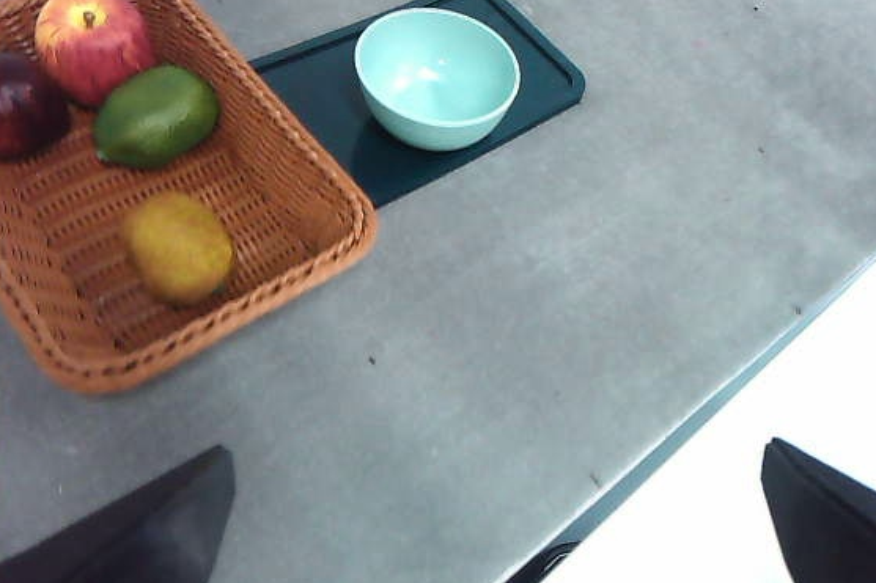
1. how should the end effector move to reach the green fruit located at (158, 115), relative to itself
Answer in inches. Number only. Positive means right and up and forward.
(-8.5, 0.7, 13.9)
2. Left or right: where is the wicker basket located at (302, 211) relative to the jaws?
left
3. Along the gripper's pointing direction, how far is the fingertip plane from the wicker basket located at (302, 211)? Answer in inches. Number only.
13.8
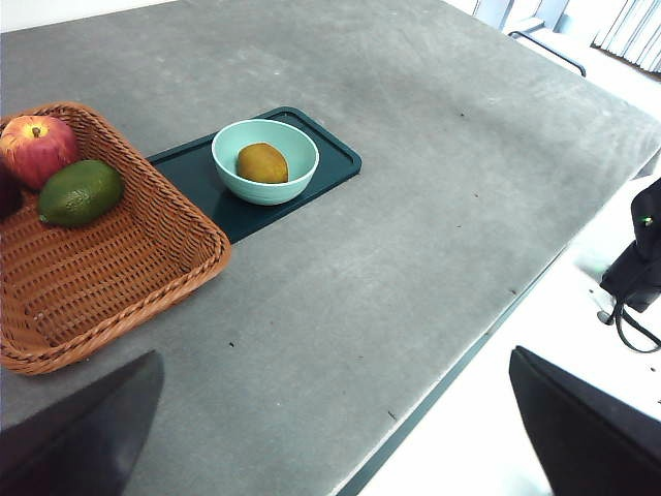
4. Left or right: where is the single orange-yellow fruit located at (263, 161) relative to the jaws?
left
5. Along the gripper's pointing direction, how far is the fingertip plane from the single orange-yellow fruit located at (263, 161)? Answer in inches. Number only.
17.0
